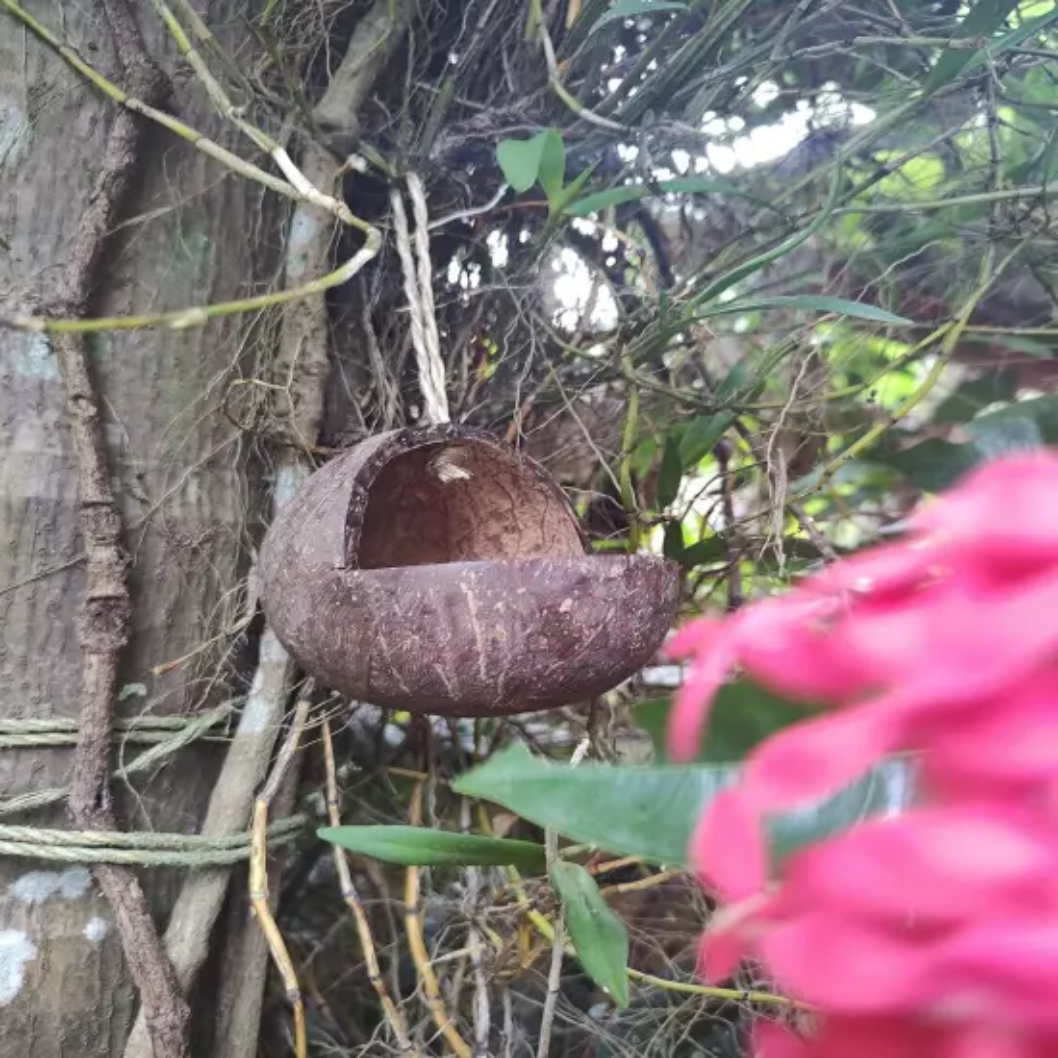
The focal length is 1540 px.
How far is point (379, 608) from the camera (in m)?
0.459
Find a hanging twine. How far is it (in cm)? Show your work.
Pixel: (420, 299)
Edges: (408, 174), (437, 424)
Span in the image = √((437 − 408)² + (424 − 174)²) = 252 px
True span ≈ 9.2 cm
Distance = focal length × true span / span in the image = 1540 × 9.2 / 252 = 56.2 cm
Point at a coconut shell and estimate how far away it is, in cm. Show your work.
Pixel: (456, 579)
Edges: (268, 537), (668, 626)
Span in the image = √((668 − 268)² + (626 − 537)²) = 410 px
True span ≈ 12.5 cm
Distance = focal length × true span / span in the image = 1540 × 12.5 / 410 = 47.0 cm
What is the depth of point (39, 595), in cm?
54.0
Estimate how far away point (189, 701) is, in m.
0.570
